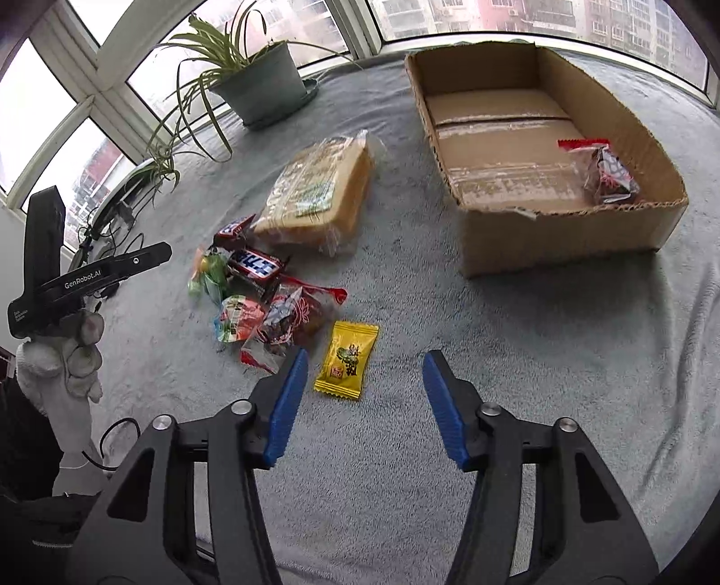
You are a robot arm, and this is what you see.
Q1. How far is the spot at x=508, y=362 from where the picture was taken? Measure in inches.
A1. 5 in

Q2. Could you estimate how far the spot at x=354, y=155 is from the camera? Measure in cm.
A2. 21 cm

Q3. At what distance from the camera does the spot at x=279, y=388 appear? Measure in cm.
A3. 9 cm

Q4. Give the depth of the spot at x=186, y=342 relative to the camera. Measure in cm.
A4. 23 cm

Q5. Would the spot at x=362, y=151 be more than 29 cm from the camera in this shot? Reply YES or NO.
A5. NO

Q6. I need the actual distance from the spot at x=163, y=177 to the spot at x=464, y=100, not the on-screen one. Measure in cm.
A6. 54 cm

